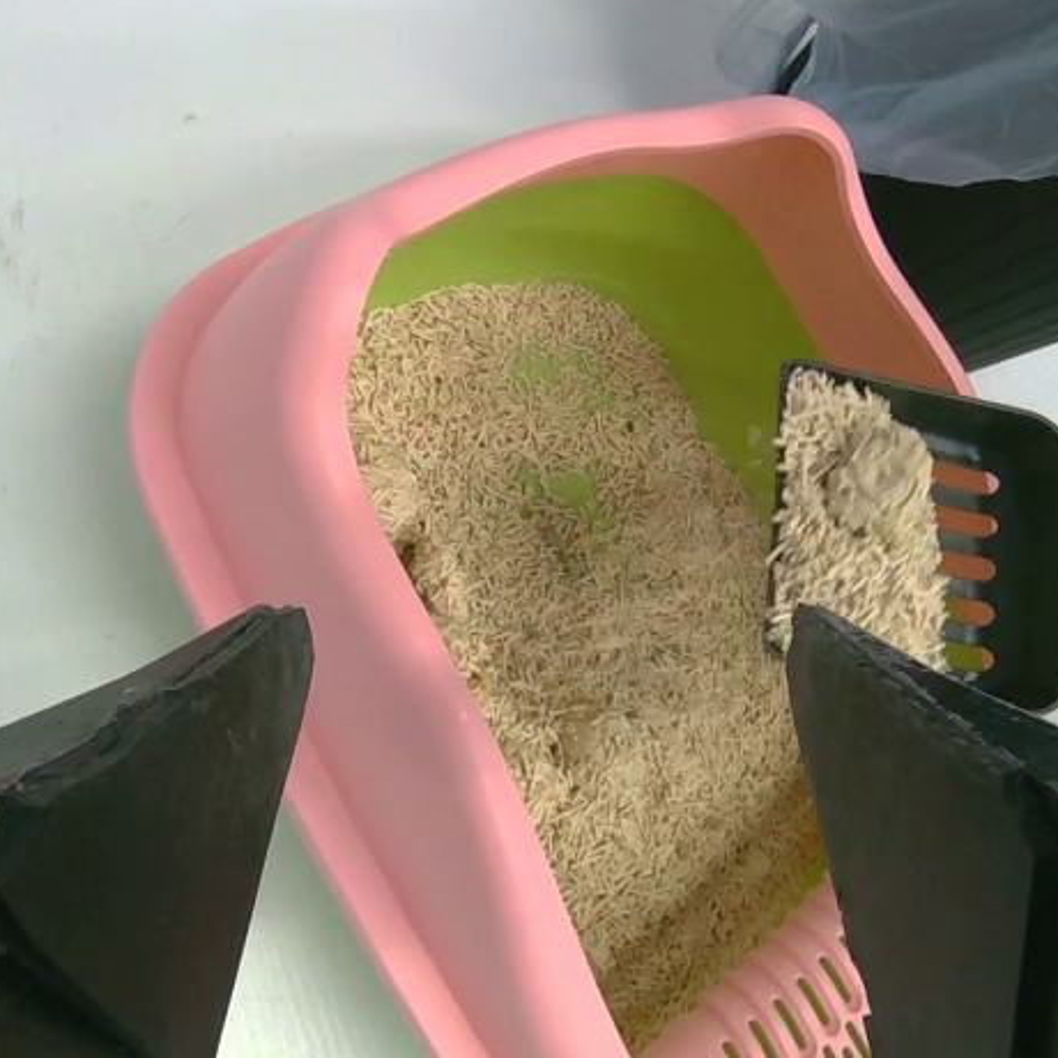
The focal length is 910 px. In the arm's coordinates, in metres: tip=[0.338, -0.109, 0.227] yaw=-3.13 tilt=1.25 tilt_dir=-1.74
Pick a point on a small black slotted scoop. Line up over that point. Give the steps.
Small black slotted scoop: pixel (1024, 573)
Going straight down, the gripper lands at: (406, 677)
Error right in the image ≈ 0.206 m
Error up in the image ≈ 0.048 m
Image right, in the arm's axes = (cos(yaw), sin(yaw)) = (cos(-3.13), sin(-3.13)) = (-1.000, -0.012)
Image up, in the arm's axes = (-sin(yaw), cos(yaw)) = (0.012, -1.000)
Move = error right × image right + error up × image up = 0.206 × (-1.000, -0.012) + 0.048 × (0.012, -1.000) = (-0.205, -0.050) m
Goal = tip + move = (0.338, -0.109) + (-0.205, -0.050) = (0.133, -0.159) m
Length of the move = √((-0.205)² + (-0.050)²) = 0.211 m
Lined up before moving (within 0.02 m)? 0.211 ≥ 0.02, so no
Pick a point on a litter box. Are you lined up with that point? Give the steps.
Litter box: pixel (716, 217)
Going straight down, the gripper lands at: (406, 677)
Error right in the image ≈ 0.134 m
Error up in the image ≈ 0.201 m
Image right, in the arm's axes = (cos(yaw), sin(yaw)) = (cos(-3.13), sin(-3.13)) = (-1.000, -0.012)
Image up, in the arm's axes = (-sin(yaw), cos(yaw)) = (0.012, -1.000)
Move = error right × image right + error up × image up = 0.134 × (-1.000, -0.012) + 0.201 × (0.012, -1.000) = (-0.132, -0.203) m
Goal = tip + move = (0.338, -0.109) + (-0.132, -0.203) = (0.206, -0.312) m
Length of the move = √((-0.132)² + (-0.203)²) = 0.242 m
Lined up (within 0.02 m)? 0.242 ≥ 0.02, so no
